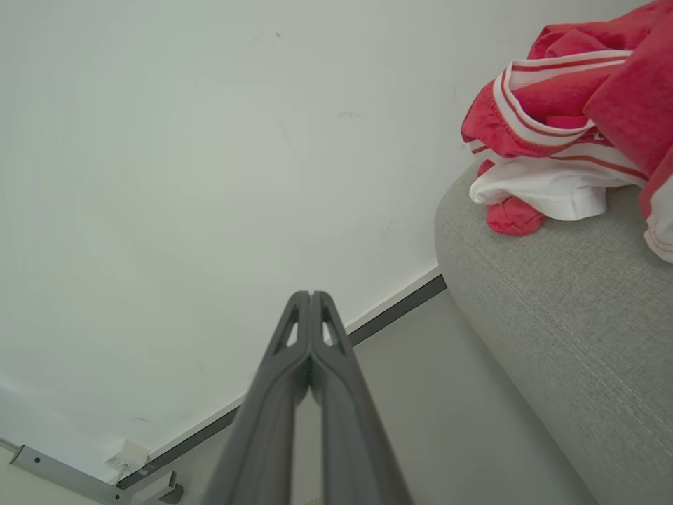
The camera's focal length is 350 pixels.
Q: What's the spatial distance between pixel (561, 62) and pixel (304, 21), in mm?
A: 408 millimeters
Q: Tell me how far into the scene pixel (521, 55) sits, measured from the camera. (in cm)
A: 58.6 centimeters
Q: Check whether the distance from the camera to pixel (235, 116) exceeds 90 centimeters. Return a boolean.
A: false
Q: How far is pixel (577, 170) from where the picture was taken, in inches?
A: 9.6 inches
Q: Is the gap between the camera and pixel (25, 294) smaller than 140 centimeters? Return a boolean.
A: true
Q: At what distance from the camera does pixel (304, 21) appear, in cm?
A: 52.9 centimeters
